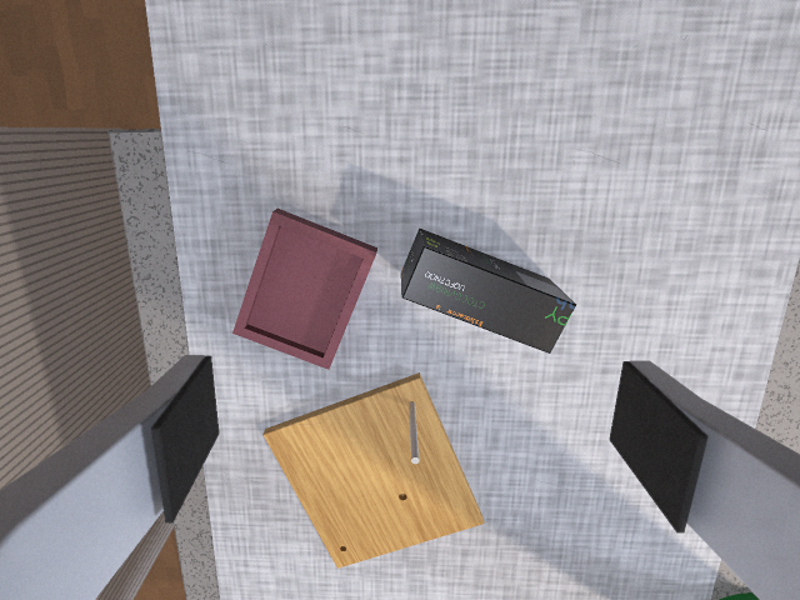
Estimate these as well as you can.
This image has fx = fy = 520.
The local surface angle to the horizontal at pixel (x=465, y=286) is 0°.
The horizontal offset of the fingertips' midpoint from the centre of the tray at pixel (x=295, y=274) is 2.9 inches.
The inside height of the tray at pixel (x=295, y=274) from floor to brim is 0.3 inches.
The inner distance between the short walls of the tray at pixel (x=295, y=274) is 2.9 inches.
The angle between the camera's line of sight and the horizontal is 72°.
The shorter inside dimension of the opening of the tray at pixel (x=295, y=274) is 2.2 inches.
